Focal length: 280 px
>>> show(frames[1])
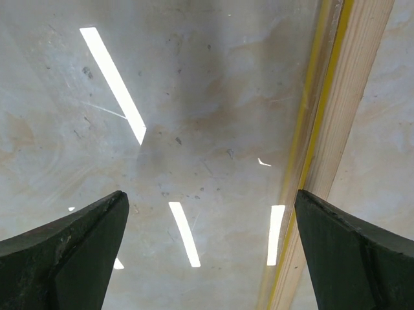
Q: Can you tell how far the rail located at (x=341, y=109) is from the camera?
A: 13.3 cm.
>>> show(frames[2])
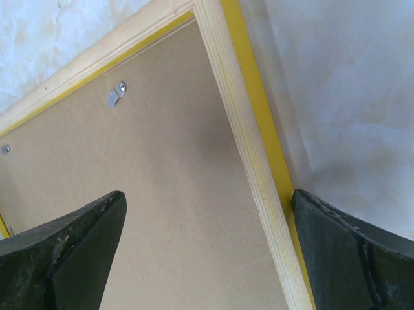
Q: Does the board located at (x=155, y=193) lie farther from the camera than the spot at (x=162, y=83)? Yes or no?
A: Yes.
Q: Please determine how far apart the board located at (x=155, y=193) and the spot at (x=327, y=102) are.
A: 13.2 cm.
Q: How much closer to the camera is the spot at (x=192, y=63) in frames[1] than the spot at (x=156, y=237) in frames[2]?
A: 8.8 cm.
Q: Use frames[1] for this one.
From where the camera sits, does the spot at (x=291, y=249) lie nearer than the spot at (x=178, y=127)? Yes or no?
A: No.
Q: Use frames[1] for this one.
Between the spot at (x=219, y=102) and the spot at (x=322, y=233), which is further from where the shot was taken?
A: The spot at (x=219, y=102).
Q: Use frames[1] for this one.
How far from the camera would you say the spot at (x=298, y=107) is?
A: 14.2 cm.
